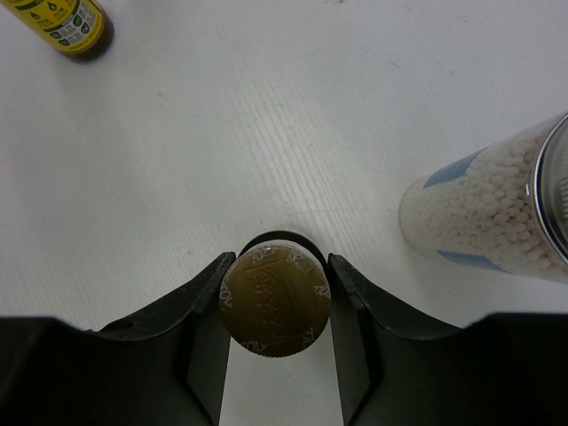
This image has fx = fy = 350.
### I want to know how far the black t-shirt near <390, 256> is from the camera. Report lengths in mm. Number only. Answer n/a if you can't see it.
n/a

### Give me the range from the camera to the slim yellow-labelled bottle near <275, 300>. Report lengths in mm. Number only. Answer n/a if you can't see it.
89

